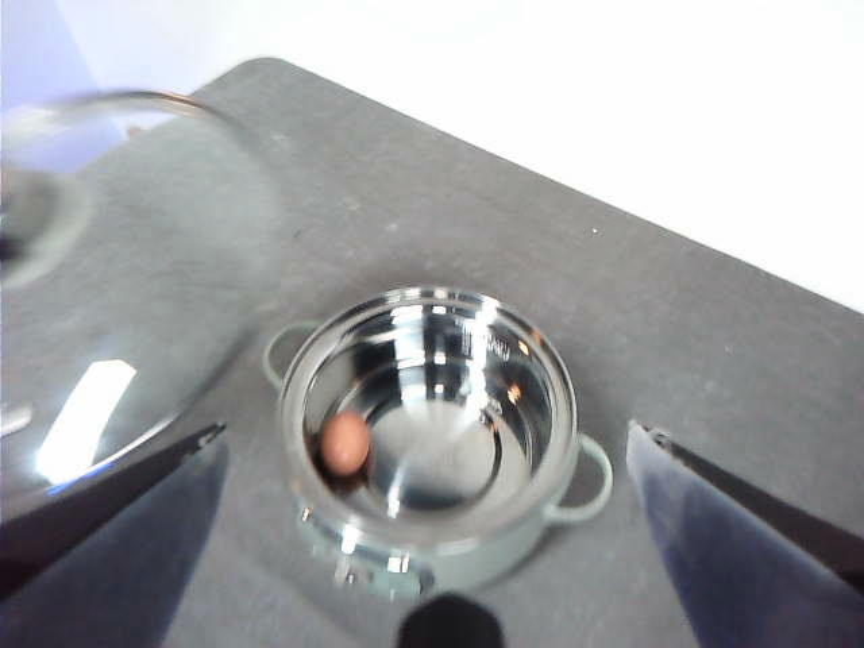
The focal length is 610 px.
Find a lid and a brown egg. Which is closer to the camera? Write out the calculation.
Lid: pixel (137, 270), depth ≈ 73.3 cm
Brown egg: pixel (347, 440), depth ≈ 50.8 cm
Comparison: 50.8 < 73.3
Closer to the camera: brown egg
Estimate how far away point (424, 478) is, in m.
0.551
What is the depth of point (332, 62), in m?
0.940
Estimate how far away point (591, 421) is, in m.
0.618
